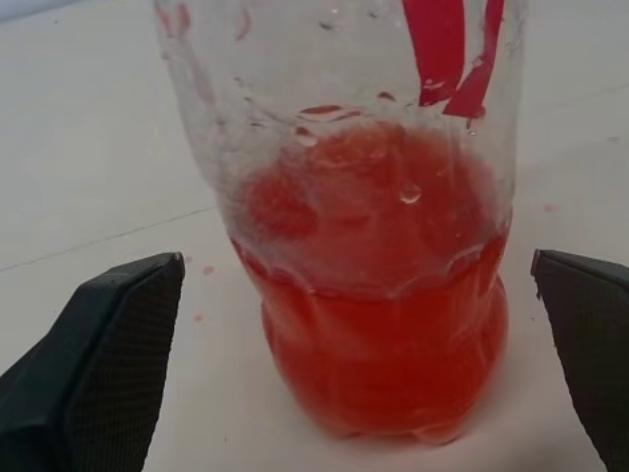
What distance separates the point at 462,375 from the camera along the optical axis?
0.13 m

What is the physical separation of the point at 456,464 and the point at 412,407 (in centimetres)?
2.2

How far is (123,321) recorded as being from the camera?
7.3cm

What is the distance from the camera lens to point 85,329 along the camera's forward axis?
2.68 inches

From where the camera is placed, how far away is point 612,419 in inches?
2.98

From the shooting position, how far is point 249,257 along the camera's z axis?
11.8 cm

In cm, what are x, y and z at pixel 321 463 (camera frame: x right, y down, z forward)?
(0.2, 6.1, 14.1)

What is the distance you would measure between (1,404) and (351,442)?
104 millimetres

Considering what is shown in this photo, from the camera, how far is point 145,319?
3.22 inches

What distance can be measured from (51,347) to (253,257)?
55 mm

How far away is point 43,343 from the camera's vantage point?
2.62 inches

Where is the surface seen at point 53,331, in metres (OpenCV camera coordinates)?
(-0.034, 0.012, 0.068)

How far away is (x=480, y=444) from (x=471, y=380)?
0.068ft

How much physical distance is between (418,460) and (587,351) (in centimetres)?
7.0

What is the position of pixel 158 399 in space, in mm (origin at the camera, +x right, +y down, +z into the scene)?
(-26, 27, 87)

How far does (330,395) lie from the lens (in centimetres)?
13.1

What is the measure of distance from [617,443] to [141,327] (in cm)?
7.2

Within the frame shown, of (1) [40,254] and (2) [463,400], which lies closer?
(2) [463,400]

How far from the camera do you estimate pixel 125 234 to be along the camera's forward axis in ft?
0.76
